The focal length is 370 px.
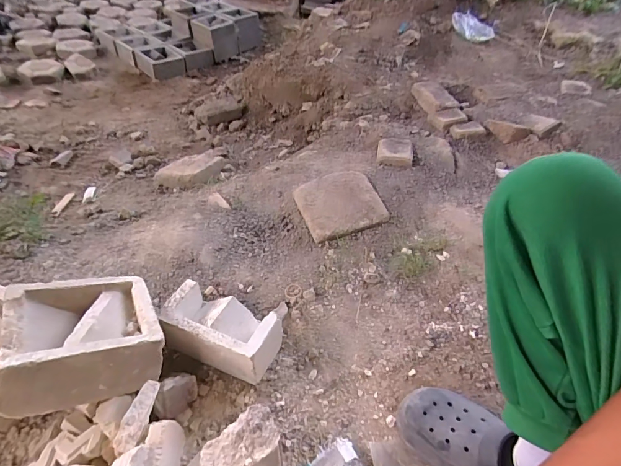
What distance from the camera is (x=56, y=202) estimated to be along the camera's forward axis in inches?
53.40

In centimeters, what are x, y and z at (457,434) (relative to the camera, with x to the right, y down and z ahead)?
(21.8, 29.8, 52.6)

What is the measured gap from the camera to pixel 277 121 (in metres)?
1.690

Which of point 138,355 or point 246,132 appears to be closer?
point 138,355

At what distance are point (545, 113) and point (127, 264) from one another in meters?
1.395

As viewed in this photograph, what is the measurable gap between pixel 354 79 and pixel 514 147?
70.3cm

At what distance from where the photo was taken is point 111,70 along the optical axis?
204.7 cm

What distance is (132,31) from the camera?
2.180 meters

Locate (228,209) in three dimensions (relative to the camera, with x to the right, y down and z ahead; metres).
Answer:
(-0.222, -0.064, 1.030)

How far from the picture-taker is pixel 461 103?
4.476 feet

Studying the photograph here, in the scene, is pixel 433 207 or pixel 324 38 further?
pixel 324 38

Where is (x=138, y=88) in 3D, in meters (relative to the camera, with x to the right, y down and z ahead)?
(-0.868, -0.730, 1.957)

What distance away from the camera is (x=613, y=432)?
295 mm

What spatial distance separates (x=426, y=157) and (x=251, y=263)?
0.606 metres

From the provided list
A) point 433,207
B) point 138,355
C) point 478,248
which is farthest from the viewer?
point 433,207

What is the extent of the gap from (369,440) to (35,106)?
2030 mm

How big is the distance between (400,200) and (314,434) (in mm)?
587

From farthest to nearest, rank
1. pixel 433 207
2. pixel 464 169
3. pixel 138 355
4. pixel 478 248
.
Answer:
pixel 464 169 → pixel 433 207 → pixel 478 248 → pixel 138 355

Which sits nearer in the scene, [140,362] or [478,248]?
[140,362]

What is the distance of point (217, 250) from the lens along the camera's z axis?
88.9 cm

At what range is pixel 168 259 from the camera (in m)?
0.851

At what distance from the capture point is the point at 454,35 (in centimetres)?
182.0

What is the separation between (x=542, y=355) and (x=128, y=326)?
1.959 feet
